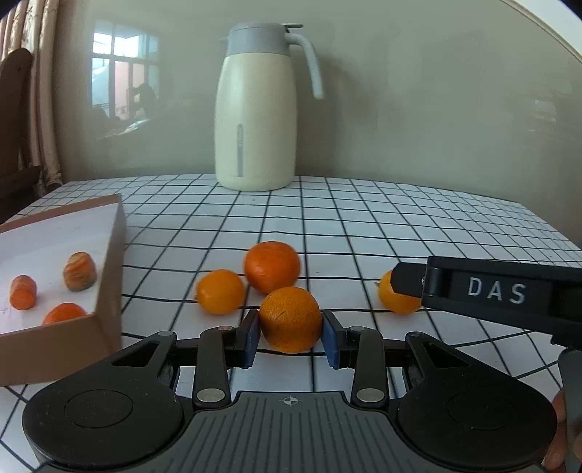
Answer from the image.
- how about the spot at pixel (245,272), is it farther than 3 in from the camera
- yes
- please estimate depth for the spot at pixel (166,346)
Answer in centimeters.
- about 8.2 cm
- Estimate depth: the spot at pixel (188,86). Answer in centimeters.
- about 43.6 cm
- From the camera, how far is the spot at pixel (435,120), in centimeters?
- about 45.8 cm
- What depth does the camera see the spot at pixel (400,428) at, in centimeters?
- about 4.8 cm
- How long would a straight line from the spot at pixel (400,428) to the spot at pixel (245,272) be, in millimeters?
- about 160 mm
